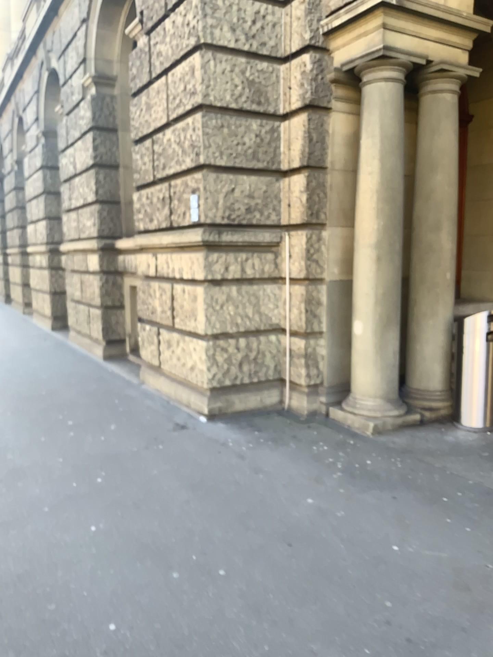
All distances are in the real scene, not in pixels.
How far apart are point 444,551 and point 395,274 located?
2510 millimetres

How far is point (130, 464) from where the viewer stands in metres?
4.00

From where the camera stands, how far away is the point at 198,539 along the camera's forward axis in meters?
2.98

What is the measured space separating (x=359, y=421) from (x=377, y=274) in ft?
4.10

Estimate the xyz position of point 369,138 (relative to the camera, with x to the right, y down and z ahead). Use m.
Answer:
(1.04, -1.52, 4.61)

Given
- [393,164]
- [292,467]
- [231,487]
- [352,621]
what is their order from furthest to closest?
[393,164], [292,467], [231,487], [352,621]

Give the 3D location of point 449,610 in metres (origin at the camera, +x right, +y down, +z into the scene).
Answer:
(0.88, 1.26, 2.40)

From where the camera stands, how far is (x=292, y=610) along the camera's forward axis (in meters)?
2.40

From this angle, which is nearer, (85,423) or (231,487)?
(231,487)

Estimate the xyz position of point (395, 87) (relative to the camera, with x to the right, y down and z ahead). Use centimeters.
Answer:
(125, -195, 462)

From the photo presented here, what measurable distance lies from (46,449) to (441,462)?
117 inches

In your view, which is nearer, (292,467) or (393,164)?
(292,467)

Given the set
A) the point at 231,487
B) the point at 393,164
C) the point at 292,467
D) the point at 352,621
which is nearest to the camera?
the point at 352,621

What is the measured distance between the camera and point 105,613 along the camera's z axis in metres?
2.37

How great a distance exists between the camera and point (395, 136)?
15.3 ft

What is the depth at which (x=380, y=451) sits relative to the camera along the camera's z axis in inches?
167

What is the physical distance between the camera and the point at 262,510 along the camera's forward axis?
3314 millimetres

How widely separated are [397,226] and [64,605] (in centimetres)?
378

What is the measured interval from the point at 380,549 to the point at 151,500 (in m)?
1.40

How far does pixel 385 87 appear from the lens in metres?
4.57

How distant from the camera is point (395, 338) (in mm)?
4949

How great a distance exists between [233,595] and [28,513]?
1453 mm
